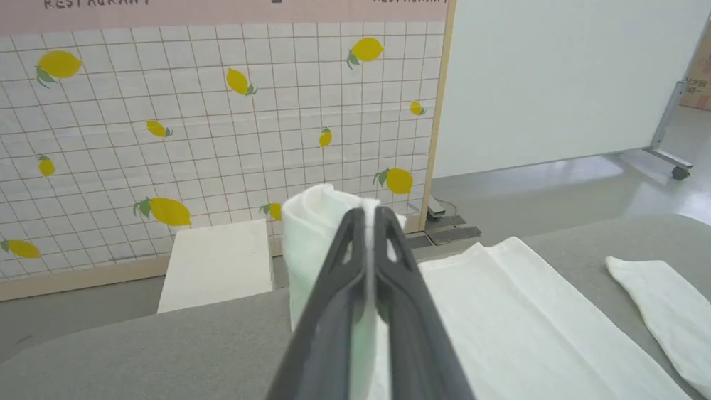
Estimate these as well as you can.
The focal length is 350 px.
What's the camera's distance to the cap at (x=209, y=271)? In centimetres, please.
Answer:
not in the image
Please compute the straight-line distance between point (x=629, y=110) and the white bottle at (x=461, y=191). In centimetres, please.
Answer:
not found
